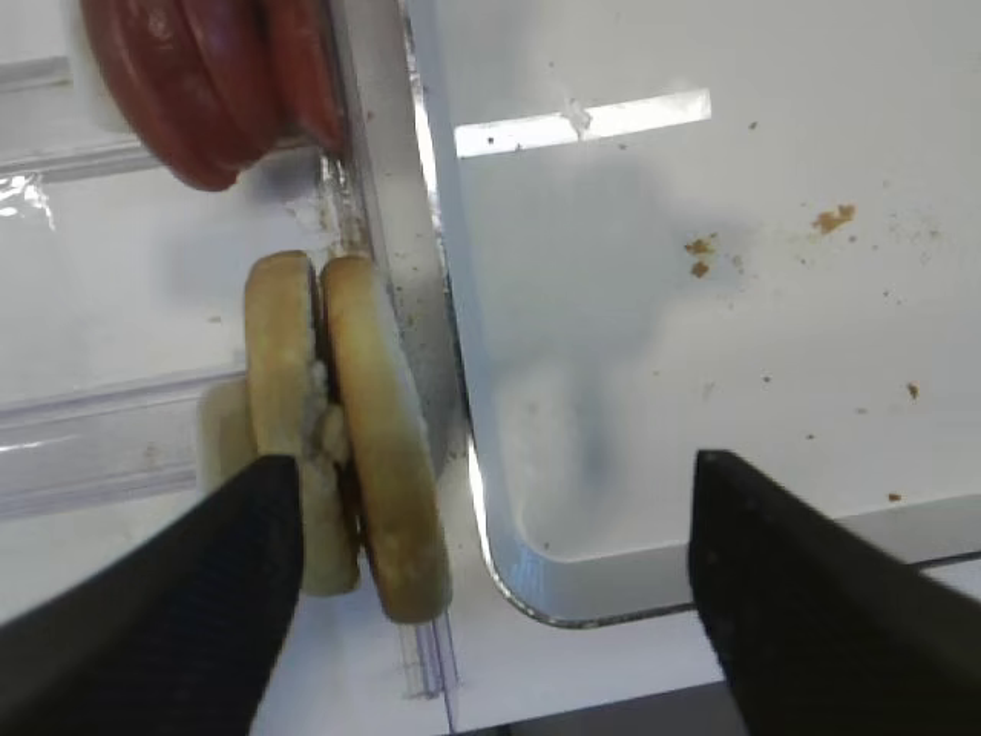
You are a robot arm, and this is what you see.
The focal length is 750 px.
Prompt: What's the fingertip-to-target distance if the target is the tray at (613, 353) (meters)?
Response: 0.131 m.

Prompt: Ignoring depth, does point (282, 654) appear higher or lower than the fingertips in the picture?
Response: Lower.

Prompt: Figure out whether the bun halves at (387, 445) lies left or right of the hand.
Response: Left.

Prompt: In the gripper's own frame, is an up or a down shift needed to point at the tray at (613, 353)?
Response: Down.

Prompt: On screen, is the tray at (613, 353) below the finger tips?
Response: No.

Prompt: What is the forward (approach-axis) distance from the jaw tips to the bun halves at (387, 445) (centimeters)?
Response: 3.0 cm.

